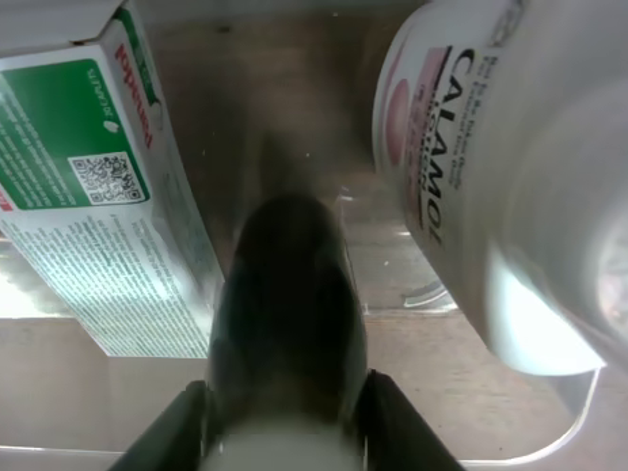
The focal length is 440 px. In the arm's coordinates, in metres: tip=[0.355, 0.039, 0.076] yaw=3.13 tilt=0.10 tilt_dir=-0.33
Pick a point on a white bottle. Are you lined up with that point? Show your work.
White bottle: at (544, 204)
Where the gripper would land: (291, 246)
Offset right in the image ~ 0.035 m
Offset up in the image ~ 0.053 m
Image right, in the arm's axes = (cos(yaw), sin(yaw)) = (cos(3.13), sin(3.13)) = (-1.000, 0.012)
Image up, in the arm's axes = (-sin(yaw), cos(yaw)) = (-0.012, -1.000)
Move = offset right * image right + offset up * image up = 0.035 * (-1.000, 0.012) + 0.053 * (-0.012, -1.000) = (-0.036, -0.053) m
Goal = tip + move = (0.355, 0.039) + (-0.036, -0.053) = (0.319, -0.014) m
Distance to move = sqrt((-0.036)**2 + (-0.053)**2) = 0.064 m
Lined up (within 0.02 m)? 0.064 >= 0.02, so no
